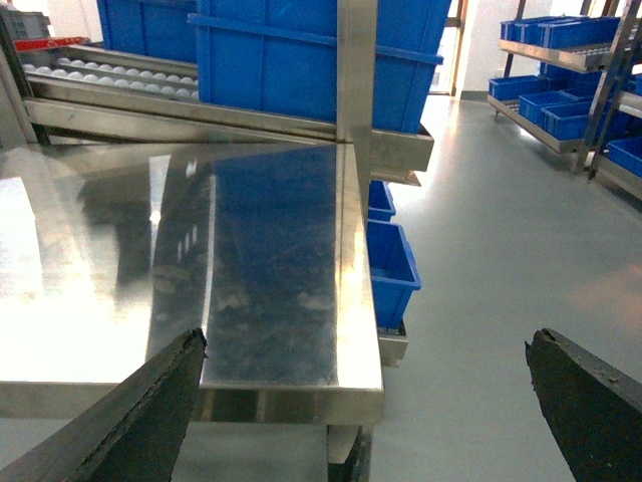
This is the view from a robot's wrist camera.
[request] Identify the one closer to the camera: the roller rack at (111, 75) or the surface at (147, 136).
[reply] I'd say the surface at (147, 136).
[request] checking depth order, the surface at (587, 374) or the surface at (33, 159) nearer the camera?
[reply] Closer: the surface at (587, 374)
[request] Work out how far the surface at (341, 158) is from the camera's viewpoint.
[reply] The camera is 67.4 centimeters from the surface at (341, 158).
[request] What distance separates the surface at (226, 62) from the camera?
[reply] 76.9 centimeters.
